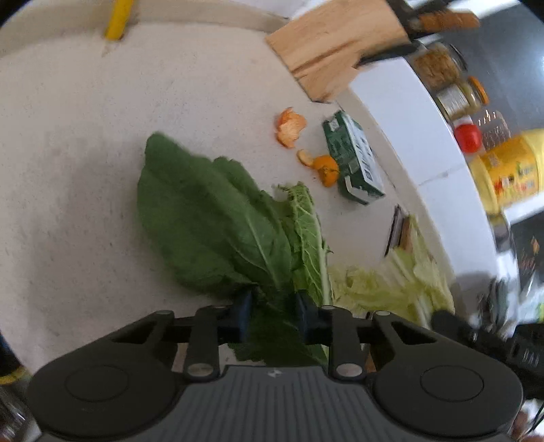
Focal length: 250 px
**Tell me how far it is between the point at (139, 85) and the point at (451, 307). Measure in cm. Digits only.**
31.4

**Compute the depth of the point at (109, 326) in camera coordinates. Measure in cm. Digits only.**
11.1

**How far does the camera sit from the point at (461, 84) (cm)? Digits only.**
32.9

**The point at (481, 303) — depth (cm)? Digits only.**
41.7

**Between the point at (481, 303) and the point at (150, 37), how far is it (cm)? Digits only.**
75.3

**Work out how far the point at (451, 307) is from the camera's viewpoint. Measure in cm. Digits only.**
15.4

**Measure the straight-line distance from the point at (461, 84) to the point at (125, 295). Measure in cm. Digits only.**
60.4

